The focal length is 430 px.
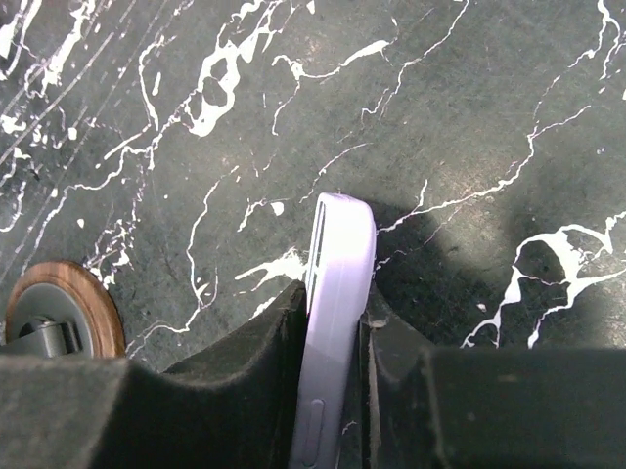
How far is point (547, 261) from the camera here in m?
0.138

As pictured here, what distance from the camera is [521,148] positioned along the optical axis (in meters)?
0.140

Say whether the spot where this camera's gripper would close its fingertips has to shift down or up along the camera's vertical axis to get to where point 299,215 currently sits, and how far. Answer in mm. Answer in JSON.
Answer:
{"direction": "up", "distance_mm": 27}

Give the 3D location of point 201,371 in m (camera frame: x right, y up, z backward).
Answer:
(-0.018, -0.022, -0.071)

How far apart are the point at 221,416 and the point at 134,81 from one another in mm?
207

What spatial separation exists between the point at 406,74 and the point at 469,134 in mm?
33

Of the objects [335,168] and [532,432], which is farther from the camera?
[335,168]

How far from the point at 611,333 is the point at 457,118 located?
0.090 meters

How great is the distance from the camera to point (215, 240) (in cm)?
20.2

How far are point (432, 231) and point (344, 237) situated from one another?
6.1 centimetres

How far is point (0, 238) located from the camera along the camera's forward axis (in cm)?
27.9

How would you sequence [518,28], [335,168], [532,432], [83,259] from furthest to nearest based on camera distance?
[83,259]
[335,168]
[518,28]
[532,432]

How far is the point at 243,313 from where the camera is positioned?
197mm

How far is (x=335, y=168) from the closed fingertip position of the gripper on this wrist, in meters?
0.051

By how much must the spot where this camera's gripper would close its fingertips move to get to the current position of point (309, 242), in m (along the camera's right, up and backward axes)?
(-0.007, 0.016, -0.030)

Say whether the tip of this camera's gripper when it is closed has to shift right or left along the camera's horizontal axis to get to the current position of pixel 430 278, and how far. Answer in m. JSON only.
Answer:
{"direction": "right", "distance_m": 0.038}

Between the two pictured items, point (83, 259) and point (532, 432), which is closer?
point (532, 432)

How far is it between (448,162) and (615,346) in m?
0.083

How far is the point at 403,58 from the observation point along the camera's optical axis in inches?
6.20

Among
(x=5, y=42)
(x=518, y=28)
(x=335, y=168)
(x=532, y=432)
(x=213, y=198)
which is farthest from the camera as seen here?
(x=5, y=42)

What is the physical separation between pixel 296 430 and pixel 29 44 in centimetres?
26.6

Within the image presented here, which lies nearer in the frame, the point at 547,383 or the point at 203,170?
the point at 547,383

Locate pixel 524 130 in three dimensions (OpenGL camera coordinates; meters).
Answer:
(0.073, 0.036, -0.139)

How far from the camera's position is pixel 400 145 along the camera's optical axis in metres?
0.159

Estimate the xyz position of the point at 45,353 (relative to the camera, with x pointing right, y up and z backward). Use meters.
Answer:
(-0.133, -0.060, -0.223)

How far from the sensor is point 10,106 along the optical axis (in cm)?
26.7

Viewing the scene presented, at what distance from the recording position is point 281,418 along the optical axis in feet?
0.342
